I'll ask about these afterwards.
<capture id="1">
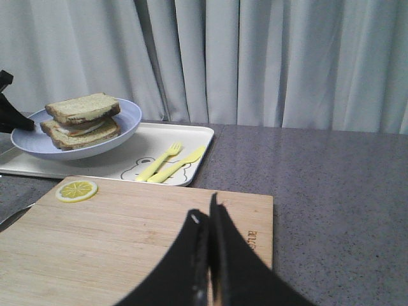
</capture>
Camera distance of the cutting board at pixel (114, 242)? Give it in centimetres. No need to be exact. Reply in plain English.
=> It's 37 cm away.
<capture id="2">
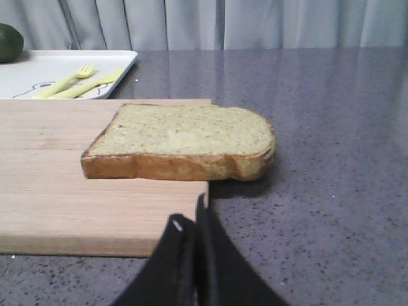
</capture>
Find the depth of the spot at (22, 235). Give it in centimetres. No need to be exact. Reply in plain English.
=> The spot at (22, 235) sits about 23 cm away.
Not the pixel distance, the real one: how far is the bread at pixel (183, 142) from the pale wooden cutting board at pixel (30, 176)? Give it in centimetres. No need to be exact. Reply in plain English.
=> 12 cm or so.
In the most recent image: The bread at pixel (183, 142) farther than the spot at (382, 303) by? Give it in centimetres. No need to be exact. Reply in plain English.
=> I'd say 9 cm.
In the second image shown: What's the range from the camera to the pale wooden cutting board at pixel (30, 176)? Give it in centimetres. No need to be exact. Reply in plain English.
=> Depth: 29 cm.
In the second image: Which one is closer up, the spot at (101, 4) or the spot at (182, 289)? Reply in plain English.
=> It looks like the spot at (182, 289) is nearer.
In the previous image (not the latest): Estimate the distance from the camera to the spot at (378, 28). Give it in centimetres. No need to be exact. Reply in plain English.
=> Close to 62 cm.
